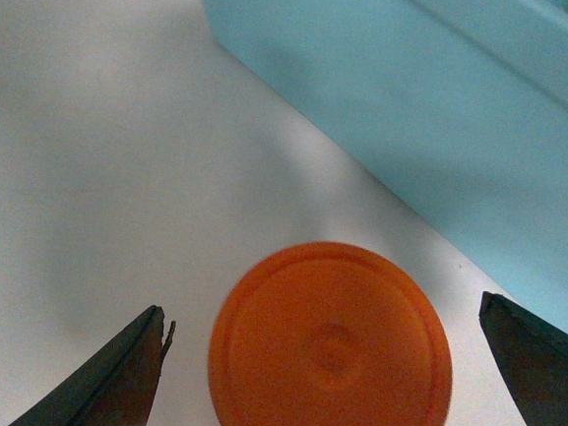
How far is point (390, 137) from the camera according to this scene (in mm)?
152

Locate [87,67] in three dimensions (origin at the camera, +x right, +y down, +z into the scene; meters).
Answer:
(-0.102, -0.076, 0.202)

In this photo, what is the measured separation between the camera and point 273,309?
3.07 inches

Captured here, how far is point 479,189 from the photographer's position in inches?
5.26

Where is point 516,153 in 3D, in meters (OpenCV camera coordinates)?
(0.066, -0.017, 0.112)

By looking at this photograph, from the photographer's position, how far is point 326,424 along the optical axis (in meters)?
0.070

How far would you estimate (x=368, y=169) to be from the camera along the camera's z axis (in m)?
0.182

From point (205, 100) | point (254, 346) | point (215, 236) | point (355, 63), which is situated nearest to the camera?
point (254, 346)

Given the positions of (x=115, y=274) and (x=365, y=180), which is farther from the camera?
(x=365, y=180)

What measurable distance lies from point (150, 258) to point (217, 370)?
0.329 feet

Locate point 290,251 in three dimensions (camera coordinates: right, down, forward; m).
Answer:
(0.001, 0.008, 0.083)

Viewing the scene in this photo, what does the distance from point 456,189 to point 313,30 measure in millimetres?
78

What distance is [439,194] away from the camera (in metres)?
0.154

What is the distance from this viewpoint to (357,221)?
174 millimetres

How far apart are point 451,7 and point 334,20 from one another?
0.045 m

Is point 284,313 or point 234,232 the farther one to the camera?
point 234,232

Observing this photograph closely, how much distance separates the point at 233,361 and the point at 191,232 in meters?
0.101

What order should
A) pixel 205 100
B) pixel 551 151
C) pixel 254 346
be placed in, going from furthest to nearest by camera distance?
pixel 205 100, pixel 551 151, pixel 254 346

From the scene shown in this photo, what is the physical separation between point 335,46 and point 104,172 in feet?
0.373

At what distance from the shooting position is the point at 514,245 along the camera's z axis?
140mm

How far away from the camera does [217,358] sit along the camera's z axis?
73mm

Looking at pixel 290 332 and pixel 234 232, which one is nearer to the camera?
pixel 290 332

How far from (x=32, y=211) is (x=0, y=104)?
6.5 centimetres
